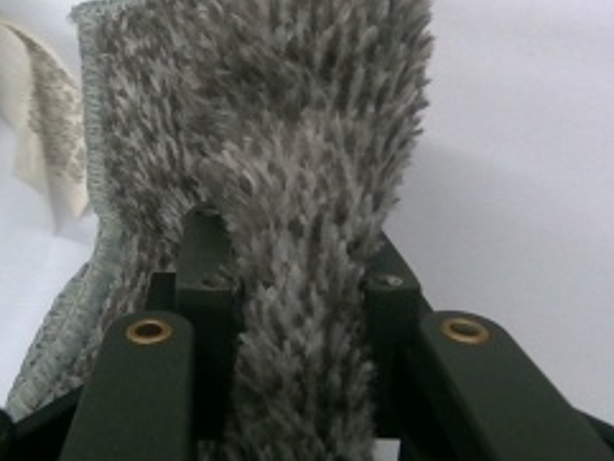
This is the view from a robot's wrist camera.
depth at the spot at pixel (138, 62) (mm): 119
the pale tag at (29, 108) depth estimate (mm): 159
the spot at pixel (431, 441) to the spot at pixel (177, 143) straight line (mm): 73
